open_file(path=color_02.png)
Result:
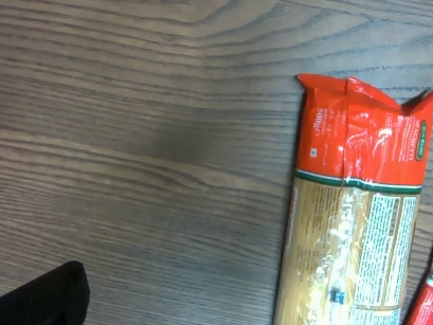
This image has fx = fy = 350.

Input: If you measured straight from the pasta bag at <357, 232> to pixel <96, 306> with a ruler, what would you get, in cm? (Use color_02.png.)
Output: 20.8 centimeters
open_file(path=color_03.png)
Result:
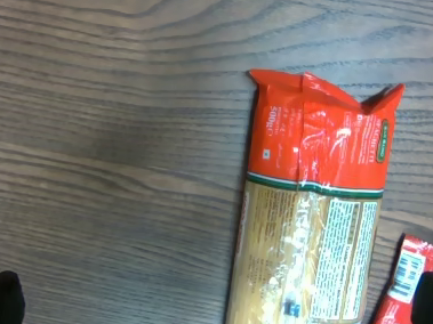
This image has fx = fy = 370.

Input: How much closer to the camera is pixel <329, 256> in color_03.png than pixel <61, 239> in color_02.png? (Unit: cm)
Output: 6.2 centimeters
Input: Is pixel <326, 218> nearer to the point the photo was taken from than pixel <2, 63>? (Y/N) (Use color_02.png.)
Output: Y
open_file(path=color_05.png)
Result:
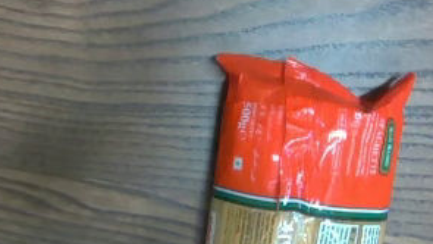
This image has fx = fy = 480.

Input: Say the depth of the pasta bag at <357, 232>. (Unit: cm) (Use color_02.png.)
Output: 20.4 centimeters
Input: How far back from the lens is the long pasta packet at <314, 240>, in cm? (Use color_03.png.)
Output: 21.5 centimeters
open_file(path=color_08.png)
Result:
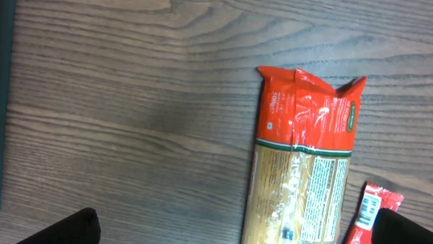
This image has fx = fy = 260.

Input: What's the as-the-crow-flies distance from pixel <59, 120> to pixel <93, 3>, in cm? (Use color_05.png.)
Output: 6.1 centimeters
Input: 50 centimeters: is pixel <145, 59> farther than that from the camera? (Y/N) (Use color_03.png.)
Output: N
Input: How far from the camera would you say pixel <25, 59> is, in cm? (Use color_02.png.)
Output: 26.5 centimeters
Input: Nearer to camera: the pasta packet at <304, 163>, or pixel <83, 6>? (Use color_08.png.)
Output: the pasta packet at <304, 163>
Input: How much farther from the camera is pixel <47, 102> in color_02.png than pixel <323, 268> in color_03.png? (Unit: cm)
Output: 4.8 centimeters
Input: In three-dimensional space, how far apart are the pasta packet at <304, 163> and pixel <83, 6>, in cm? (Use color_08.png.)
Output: 24.2 centimeters
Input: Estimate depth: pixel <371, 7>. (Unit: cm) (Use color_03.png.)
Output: 23.4 centimeters
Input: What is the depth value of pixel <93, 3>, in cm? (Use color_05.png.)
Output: 24.0 centimeters
